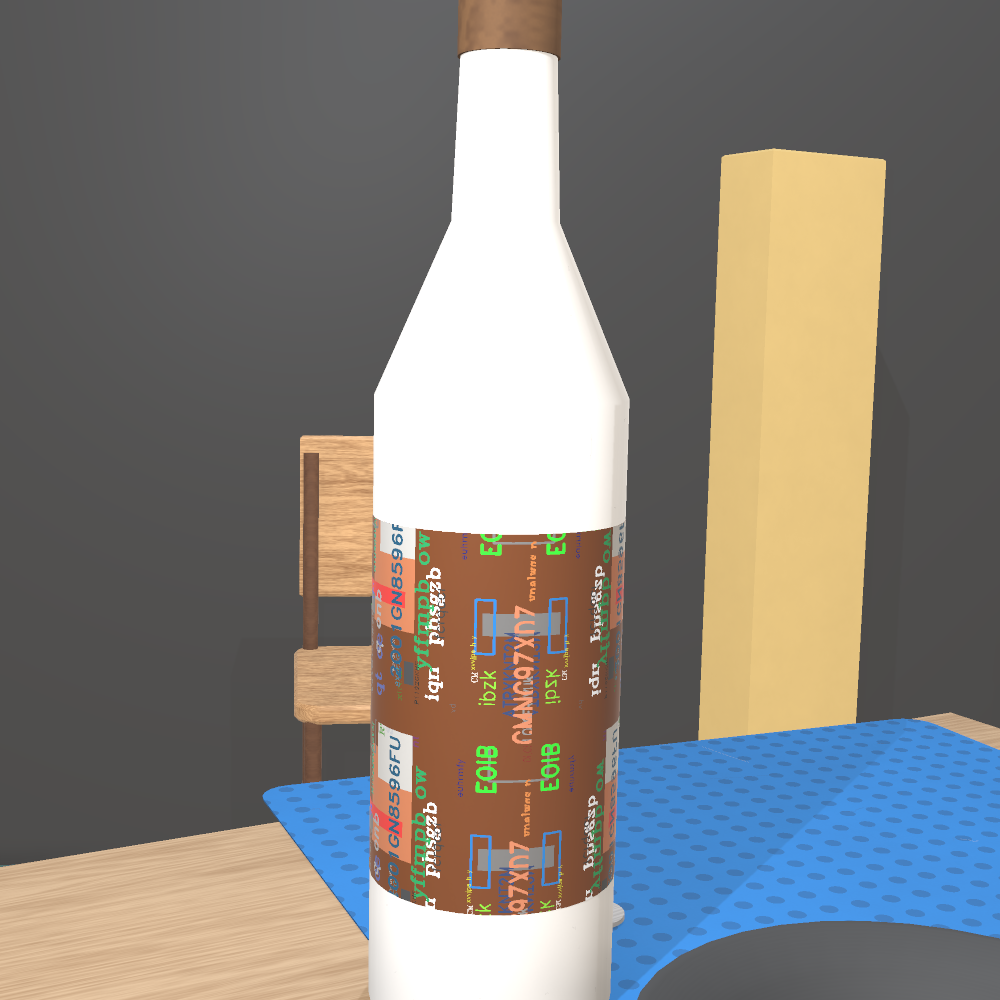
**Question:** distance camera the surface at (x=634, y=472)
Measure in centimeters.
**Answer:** 285.3 centimeters

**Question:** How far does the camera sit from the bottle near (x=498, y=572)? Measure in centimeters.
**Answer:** 39.8 centimeters

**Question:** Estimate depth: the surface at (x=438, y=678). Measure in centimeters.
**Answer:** 40.5 centimeters

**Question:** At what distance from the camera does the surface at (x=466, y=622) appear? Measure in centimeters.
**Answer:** 40.0 centimeters

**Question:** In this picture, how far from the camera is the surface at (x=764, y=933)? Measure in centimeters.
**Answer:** 44.9 centimeters

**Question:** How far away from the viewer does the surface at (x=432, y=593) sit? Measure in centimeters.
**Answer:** 40.3 centimeters

